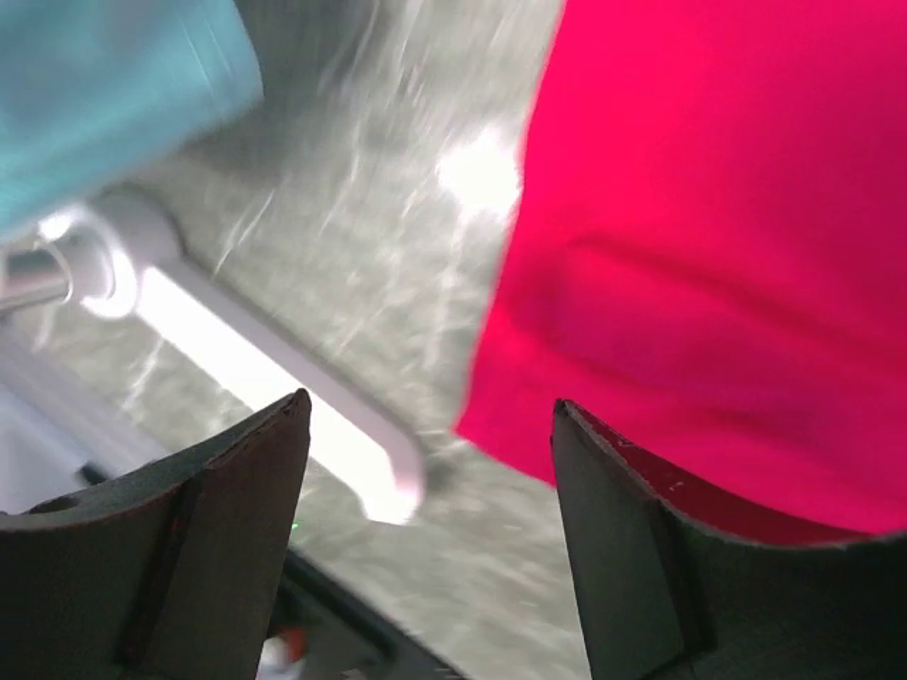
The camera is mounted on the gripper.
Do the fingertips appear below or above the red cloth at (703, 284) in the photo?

below

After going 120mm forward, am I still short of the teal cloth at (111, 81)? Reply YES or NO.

NO

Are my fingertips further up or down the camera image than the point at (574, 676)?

up

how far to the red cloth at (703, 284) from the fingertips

87mm

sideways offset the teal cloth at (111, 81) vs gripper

left 78mm

